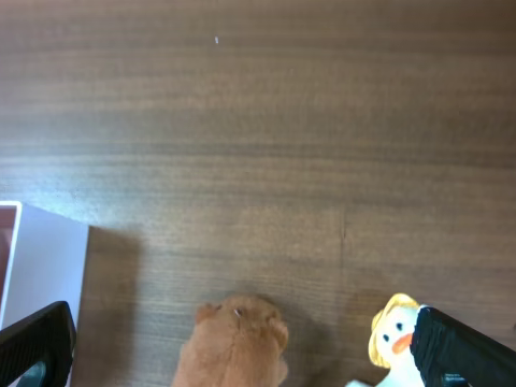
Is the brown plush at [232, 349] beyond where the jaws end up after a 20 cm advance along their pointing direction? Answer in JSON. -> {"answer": false}
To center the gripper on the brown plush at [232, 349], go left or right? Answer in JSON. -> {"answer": "left"}
